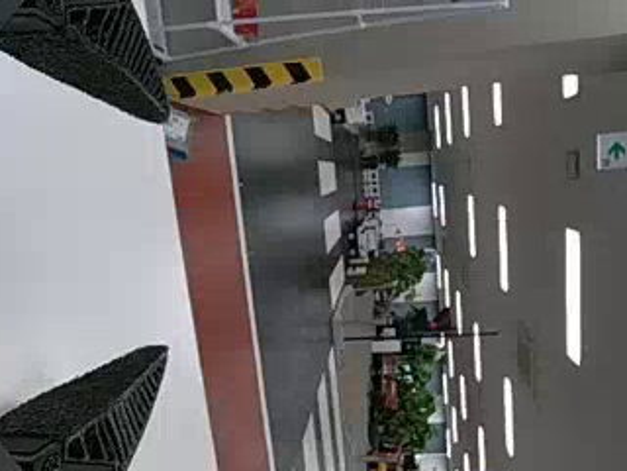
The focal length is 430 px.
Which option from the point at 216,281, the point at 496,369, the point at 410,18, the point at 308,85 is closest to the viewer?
the point at 410,18

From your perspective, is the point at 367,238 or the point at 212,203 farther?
the point at 367,238

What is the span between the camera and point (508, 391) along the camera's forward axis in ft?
20.722

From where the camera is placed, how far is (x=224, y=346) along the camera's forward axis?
290.0 cm

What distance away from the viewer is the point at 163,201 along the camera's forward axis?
508 mm

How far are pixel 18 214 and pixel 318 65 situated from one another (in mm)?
1815

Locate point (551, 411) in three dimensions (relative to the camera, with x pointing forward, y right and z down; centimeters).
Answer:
(464.7, 270.5, 199.5)

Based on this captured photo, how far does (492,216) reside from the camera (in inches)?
268.58

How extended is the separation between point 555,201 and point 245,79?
3.519m

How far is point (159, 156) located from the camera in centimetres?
50.5

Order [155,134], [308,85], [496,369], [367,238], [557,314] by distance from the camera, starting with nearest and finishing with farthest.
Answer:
1. [155,134]
2. [308,85]
3. [557,314]
4. [496,369]
5. [367,238]

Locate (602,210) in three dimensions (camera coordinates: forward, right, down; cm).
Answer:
(319.6, 227.7, -19.3)

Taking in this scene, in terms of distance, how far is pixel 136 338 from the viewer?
1.459ft

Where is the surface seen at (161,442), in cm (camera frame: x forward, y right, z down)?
(47.4, -16.6, 22.7)

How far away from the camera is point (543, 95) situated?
423.9cm

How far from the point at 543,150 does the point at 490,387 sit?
4.967 meters

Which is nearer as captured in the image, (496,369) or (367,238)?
(496,369)

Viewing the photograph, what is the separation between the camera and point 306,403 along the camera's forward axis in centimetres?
485.4

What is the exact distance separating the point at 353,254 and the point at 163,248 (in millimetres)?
9445

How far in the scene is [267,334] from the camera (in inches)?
148.11

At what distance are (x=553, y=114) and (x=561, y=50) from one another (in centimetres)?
251.2

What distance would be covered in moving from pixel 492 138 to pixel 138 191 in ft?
22.656

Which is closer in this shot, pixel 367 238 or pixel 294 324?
pixel 294 324
